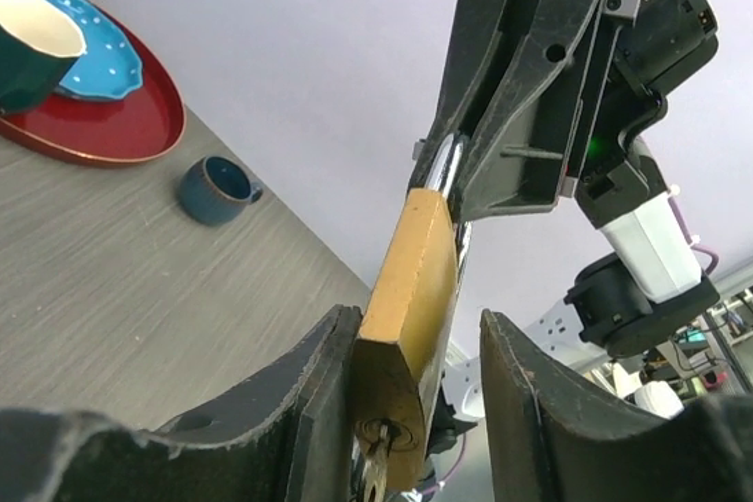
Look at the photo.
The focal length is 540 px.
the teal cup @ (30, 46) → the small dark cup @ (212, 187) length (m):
0.23
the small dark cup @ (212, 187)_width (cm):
10
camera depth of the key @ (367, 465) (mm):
149
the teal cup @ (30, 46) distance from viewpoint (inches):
20
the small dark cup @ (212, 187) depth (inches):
27
